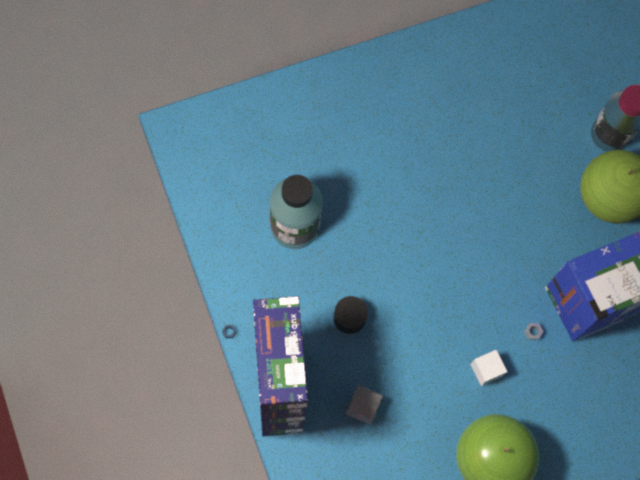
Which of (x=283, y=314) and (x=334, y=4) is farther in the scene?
(x=334, y=4)

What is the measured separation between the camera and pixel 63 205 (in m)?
2.076

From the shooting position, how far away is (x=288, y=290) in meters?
1.152

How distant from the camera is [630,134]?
1171 mm

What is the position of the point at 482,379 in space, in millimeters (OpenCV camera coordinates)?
(163, 140, 1113)

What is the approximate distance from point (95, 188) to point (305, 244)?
1.022 meters

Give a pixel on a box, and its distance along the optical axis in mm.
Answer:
(280, 365), 939 mm

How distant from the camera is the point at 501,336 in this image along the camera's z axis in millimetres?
1145

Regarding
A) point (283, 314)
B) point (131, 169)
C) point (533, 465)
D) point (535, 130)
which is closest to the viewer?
point (283, 314)

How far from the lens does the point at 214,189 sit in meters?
1.184

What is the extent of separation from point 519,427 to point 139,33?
139.7cm

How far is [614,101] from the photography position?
1.156 metres

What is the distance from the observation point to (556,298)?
3.748 feet

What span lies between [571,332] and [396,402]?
0.195 m

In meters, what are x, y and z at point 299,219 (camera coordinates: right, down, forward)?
(-0.020, -0.020, 1.089)

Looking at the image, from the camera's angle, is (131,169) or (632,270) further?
(131,169)

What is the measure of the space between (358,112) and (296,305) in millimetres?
334

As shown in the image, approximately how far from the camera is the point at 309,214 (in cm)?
109.0
